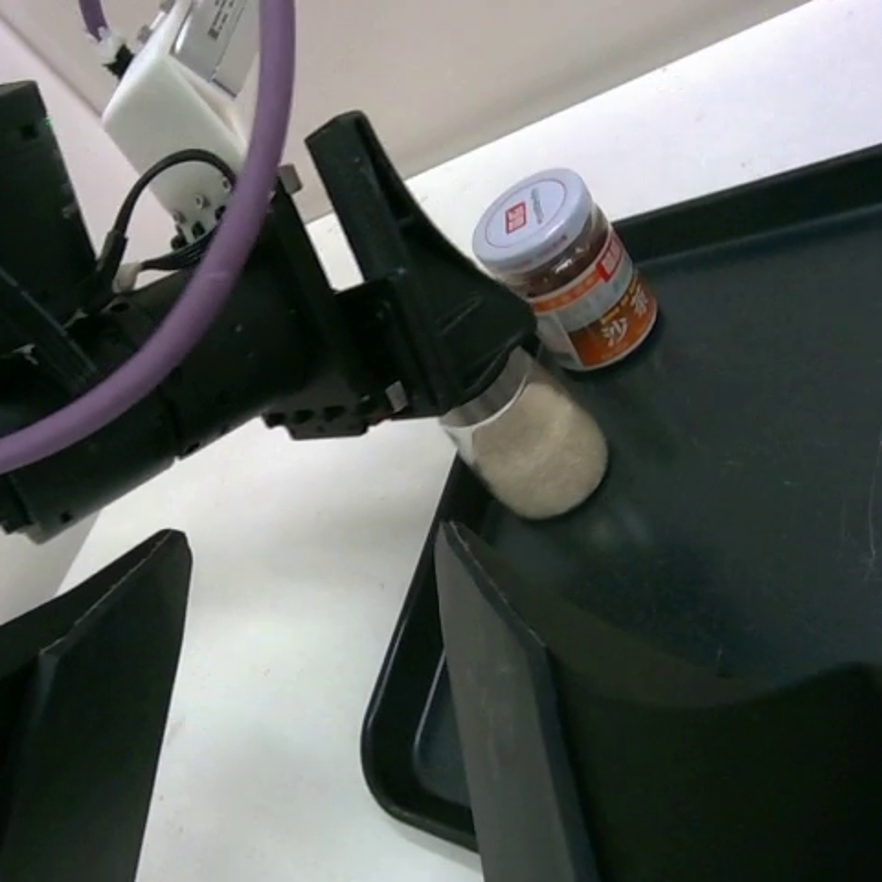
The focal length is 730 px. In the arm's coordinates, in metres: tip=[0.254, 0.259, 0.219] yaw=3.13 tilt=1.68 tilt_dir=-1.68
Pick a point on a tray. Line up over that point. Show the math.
Tray: at (767, 405)
Spot straight below the gripper: (690, 824)
Error right in the picture ≈ 0.097 m
Error up in the picture ≈ 0.152 m
Picture right, in the arm's axes = (cos(yaw), sin(yaw)) = (cos(3.13), sin(3.13)) = (-1.000, 0.012)
Picture up, in the arm's axes = (-sin(yaw), cos(yaw)) = (-0.012, -1.000)
Move = error right × picture right + error up × picture up = 0.097 × (-1.000, 0.012) + 0.152 × (-0.012, -1.000) = (-0.099, -0.151) m
Goal = tip + move = (0.254, 0.259) + (-0.099, -0.151) = (0.155, 0.108) m
Distance to move = √((-0.099)² + (-0.151)²) = 0.181 m
Lined up already (within 0.02 m)? 0.181 ≥ 0.02, so no
